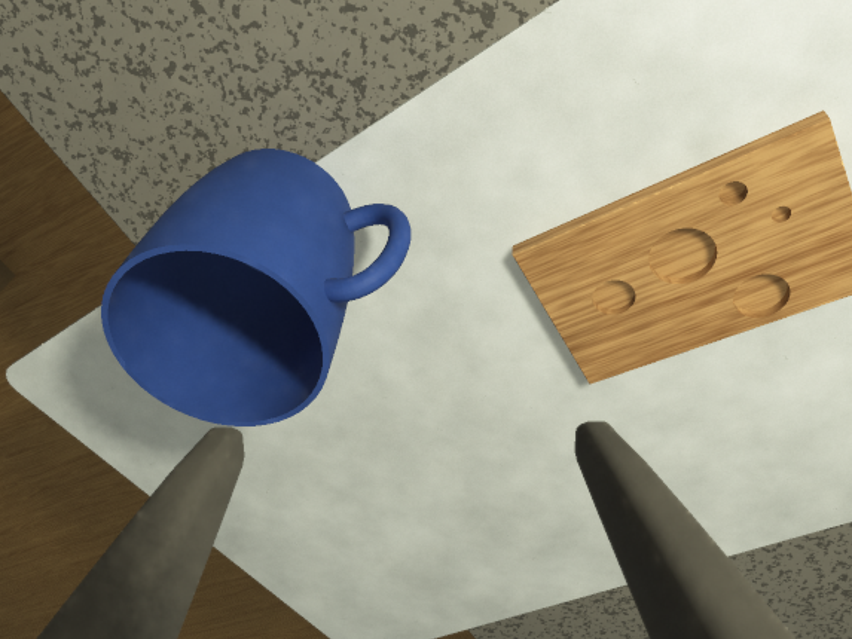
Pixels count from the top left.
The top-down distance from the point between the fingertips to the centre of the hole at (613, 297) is 0.14 meters.
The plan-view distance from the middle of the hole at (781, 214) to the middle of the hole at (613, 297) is 0.09 meters.
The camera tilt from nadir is 37 degrees.
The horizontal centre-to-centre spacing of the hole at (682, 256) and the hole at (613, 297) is 0.04 meters.
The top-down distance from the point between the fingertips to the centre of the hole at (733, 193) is 0.13 meters.
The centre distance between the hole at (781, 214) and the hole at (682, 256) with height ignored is 0.05 meters.
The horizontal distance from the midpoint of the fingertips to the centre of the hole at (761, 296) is 0.19 meters.
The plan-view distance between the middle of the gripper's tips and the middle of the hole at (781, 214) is 0.16 meters.
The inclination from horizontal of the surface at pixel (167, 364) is 89 degrees.
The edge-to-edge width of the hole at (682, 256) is 0.03 meters.
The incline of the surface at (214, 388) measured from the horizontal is 89 degrees.
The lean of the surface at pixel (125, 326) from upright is 0 degrees.
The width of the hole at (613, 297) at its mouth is 0.02 meters.
